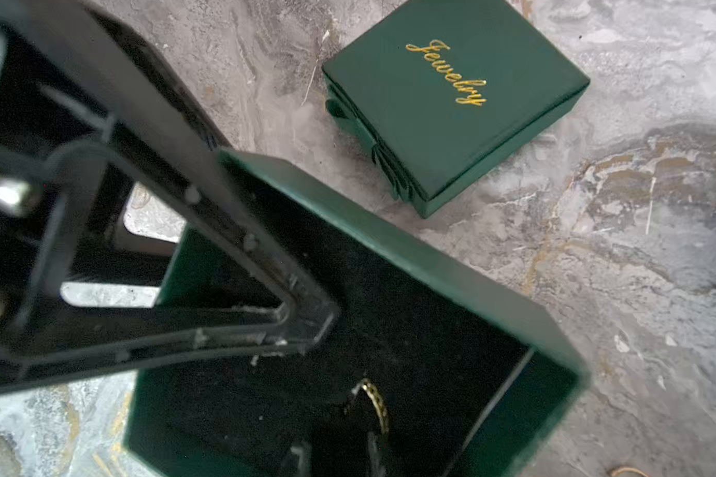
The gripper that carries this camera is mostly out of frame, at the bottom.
**Question:** Robot, how far forward along the gripper's pointing direction is the dark green cardboard box at [451, 84] from your fingertips? [centimetres] Round it. Digits only.
**Answer:** 11

**Question:** From the tips of the fingers, how far forward along the approach axis is the marble? [centimetres] Round it. Digits only.
**Answer:** 14

**Question:** What lateral correction lines the TCP up with the dark green cardboard box at [451, 84]? [centimetres] Round it.
**Answer:** 5 right

**Question:** How far across, left or right, is the marble from the jaws? [centimetres] Round it.
**Answer:** 19 right

**Question:** I'm the arm. In my wrist camera, how far is the dark green cardboard box at [451, 84] above or below where I'm pointing? [centimetres] Round it.
**Answer:** 8 up

